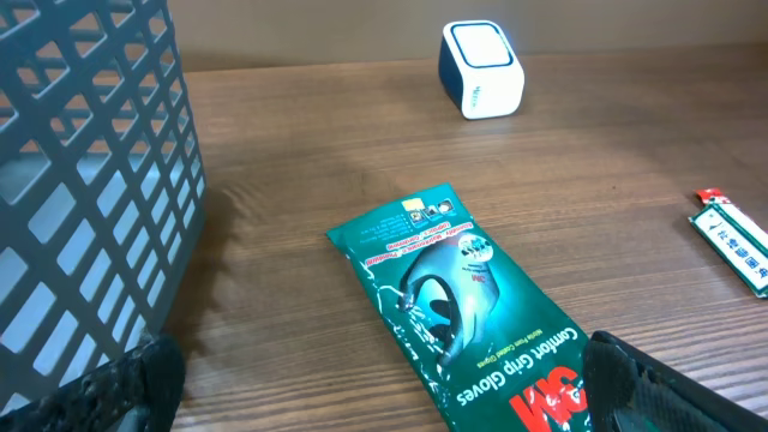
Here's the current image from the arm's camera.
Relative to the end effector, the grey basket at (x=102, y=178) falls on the left.
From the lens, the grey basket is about 19.3 centimeters away.
